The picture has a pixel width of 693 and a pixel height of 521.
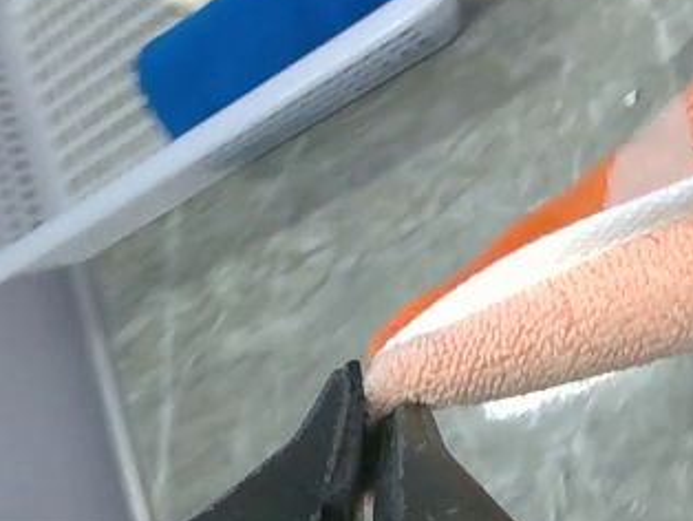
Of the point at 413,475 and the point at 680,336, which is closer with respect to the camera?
the point at 413,475

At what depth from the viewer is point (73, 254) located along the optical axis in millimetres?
503

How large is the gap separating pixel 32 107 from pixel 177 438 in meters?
0.23

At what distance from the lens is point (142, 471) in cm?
50.6

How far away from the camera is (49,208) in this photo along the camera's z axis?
544mm

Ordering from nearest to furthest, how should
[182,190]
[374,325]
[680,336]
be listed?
[680,336] → [374,325] → [182,190]

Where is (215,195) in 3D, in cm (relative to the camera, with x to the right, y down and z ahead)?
(-7.4, -3.7, 50.2)

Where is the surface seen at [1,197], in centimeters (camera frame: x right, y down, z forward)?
(-20.2, -3.7, 52.6)

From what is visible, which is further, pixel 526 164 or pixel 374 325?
pixel 374 325

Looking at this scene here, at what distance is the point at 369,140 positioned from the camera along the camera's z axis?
1.507 ft

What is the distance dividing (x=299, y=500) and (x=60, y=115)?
1.677 ft

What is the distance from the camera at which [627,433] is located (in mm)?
379

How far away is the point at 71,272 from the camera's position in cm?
56.1

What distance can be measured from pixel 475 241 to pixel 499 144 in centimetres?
4.9

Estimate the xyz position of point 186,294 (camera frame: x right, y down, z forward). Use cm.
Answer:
(-9.0, 2.0, 50.3)

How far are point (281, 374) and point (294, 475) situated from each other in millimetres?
373

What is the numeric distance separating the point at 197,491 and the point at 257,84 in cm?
22.6

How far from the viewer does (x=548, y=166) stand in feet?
1.35

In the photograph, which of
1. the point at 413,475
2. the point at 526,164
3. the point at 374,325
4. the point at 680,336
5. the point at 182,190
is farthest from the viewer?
the point at 182,190

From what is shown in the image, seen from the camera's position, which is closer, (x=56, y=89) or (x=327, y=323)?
(x=327, y=323)

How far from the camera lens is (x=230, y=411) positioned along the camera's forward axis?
0.48 m

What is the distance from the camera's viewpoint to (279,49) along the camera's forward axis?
0.41 meters
